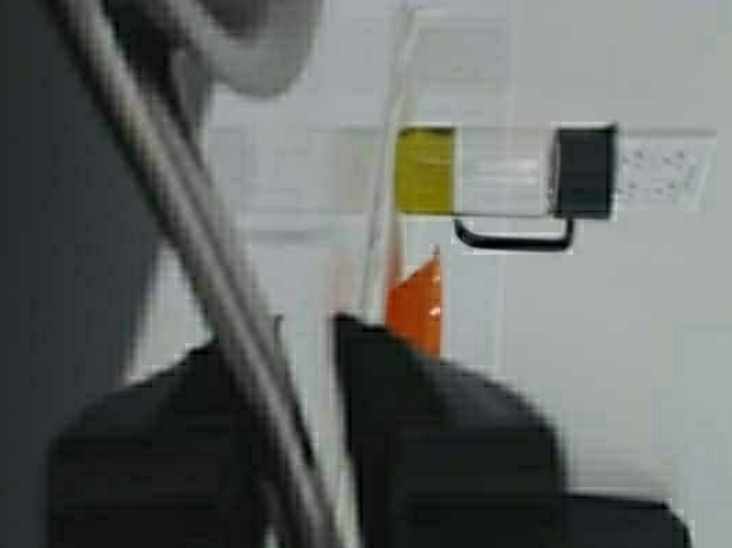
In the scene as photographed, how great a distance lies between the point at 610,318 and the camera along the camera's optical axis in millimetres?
868

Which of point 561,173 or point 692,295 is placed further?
point 692,295

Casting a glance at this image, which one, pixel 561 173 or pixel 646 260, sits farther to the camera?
pixel 646 260

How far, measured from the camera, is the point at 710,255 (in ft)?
2.622

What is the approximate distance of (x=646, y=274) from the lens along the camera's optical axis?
824 mm

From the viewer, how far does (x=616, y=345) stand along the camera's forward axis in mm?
887

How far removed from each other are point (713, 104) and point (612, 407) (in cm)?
34.8

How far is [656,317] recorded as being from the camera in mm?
855

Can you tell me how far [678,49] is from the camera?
71.1 cm

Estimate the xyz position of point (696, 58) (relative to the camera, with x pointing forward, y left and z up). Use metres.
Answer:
(0.704, -0.247, 0.161)

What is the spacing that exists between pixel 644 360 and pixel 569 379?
74 millimetres

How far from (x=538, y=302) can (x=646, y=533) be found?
0.345m

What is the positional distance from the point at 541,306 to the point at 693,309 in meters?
0.134

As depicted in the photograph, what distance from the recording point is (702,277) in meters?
0.815

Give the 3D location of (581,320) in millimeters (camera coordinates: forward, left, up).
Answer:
(873, -203, -44)

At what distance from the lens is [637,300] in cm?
84.9

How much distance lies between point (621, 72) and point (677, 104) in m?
0.052

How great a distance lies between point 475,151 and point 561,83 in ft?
0.492

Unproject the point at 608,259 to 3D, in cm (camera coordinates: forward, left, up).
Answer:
(82.0, -21.3, 1.3)

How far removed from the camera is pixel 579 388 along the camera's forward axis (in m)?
0.923
